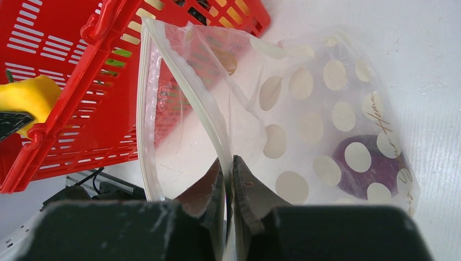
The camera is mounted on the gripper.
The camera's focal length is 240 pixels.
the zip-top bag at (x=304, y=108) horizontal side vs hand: right
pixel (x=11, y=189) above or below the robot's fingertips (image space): below
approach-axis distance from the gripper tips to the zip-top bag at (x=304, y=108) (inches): 5.1
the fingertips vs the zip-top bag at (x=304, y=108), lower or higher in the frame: lower
